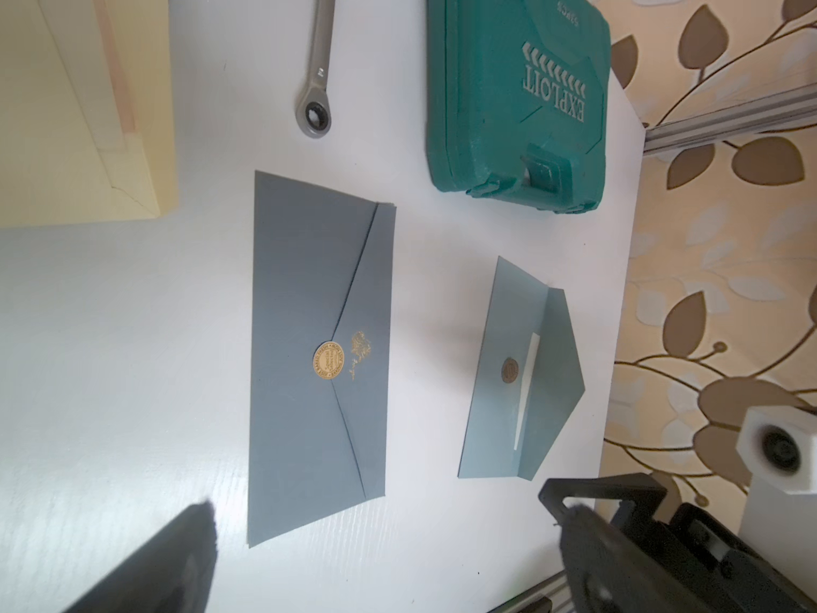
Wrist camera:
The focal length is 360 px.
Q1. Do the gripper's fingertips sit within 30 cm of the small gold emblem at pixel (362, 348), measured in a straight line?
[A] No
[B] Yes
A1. B

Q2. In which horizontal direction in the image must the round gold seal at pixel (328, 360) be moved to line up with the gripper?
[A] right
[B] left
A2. A

